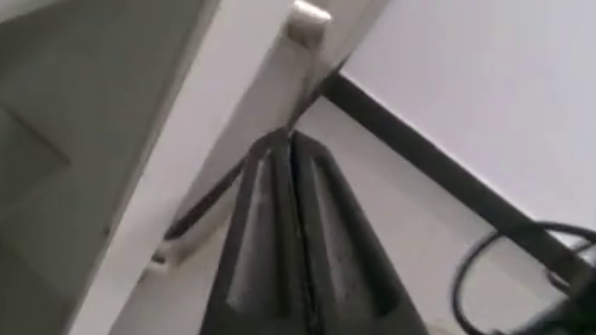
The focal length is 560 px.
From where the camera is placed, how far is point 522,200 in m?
0.91

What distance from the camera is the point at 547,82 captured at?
0.79 metres

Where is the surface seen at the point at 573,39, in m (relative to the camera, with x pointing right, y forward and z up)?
(0.358, 0.758, 0.168)

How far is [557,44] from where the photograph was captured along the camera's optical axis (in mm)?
768

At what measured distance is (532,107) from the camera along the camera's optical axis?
81.8cm

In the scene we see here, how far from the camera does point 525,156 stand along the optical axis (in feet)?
2.83

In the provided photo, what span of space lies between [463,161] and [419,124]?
0.09 m

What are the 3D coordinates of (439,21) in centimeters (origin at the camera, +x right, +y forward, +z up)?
(19.8, 80.9, 21.0)

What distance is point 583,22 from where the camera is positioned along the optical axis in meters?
0.74

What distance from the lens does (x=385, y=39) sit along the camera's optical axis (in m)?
0.86

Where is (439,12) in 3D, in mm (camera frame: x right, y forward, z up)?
(197, 803, 220)

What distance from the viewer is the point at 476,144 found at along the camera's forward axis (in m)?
0.89

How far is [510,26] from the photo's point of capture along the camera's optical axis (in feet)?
2.55
